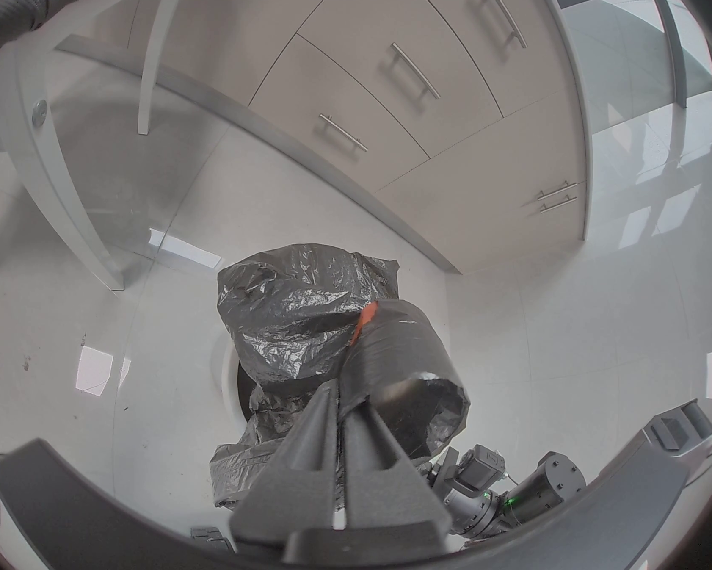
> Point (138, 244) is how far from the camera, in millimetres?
291 mm.
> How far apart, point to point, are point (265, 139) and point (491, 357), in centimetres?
128.0 cm.
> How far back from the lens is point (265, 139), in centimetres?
55.1 cm.
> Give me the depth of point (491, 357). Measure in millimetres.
941 mm.
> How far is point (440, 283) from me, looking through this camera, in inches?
47.9 in.
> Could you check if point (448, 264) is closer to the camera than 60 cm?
No.
